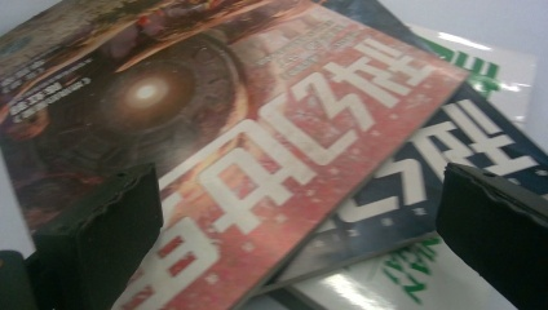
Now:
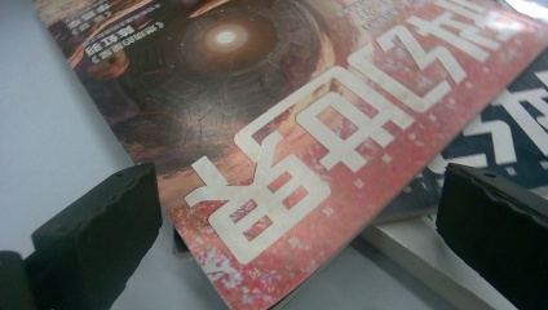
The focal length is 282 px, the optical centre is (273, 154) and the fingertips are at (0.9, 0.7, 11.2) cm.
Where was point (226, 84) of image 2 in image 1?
[138, 142]
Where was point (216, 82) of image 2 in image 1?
[128, 140]
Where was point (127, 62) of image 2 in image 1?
[47, 121]
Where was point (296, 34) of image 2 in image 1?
[214, 85]
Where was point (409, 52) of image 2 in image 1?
[320, 100]
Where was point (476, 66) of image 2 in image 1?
[384, 113]
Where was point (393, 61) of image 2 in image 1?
[304, 111]
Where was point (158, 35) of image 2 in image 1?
[82, 91]
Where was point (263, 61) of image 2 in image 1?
[176, 116]
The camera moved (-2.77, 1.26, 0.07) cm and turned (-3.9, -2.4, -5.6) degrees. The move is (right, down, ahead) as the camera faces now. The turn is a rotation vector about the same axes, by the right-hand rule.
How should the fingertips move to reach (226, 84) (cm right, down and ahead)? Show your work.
Match in image 1: (138, 142)
Lens distortion: small
With the camera's turn undone = (138, 142) rotated by (3.9, 2.4, 5.6) degrees = (154, 111)
Parallax in x = 154 - 226 = -72 px
Pixels from centre = 154 - 273 = -119 px
Depth = (focal length × move right - pixels from centre × move ahead) / parallax = (282 × (-2.77) - (-119) × 0.07) / (-72) = (-781.14 - (-8.33)) / (-72) = -772.81 / (-72) = 10.7 cm
Right of the camera = (x - centre x) × depth / focal length = (226 - 273) × 10.7 / 282 = -1.8 cm
Down from the camera = (y - centre y) × depth / focal length = (84 - 154) × 10.7 / 282 = -2.7 cm
From the fingertips = (right, down, depth) - fingertips = (-1.8, -2.7, 10.7) - (0.9, 0.7, 11.2) = (-2.7, -3.4, -0.5) cm
Between the fingers? no
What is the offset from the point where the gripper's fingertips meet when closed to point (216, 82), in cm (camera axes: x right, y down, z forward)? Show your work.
Match in image 1: (128, 140)
Lens distortion: small
With the camera's turn undone = (128, 140) rotated by (3.9, 2.4, 5.6) degrees = (145, 108)
Parallax in x = 145 - 216 = -71 px
Pixels from centre = 145 - 273 = -128 px
Depth = (focal length × move right - pixels from centre × move ahead) / parallax = (282 × (-2.77) - (-128) × 0.07) / (-71) = (-781.14 - (-8.96)) / (-71) = -772.18 / (-71) = 10.9 cm
Right of the camera = (x - centre x) × depth / focal length = (216 - 273) × 10.9 / 282 = -2.2 cm
Down from the camera = (y - centre y) × depth / focal length = (82 - 154) × 10.9 / 282 = -2.8 cm
From the fingertips = (right, down, depth) - fingertips = (-2.2, -2.8, 10.9) - (0.9, 0.7, 11.2) = (-3.1, -3.5, -0.3) cm
Between the fingers? no
